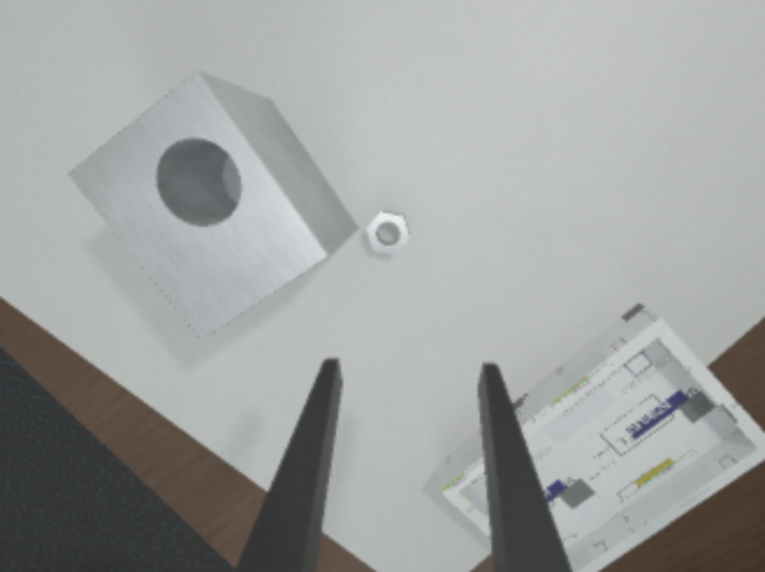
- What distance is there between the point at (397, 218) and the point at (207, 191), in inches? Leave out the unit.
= 3.4
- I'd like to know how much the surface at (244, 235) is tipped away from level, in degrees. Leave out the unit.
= 0
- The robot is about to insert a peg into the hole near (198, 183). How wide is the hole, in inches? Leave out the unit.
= 1.2
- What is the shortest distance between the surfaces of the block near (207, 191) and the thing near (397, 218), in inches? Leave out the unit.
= 0.2
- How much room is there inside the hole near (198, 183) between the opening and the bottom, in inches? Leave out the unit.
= 2.1
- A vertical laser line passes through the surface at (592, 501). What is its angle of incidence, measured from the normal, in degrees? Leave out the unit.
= 0
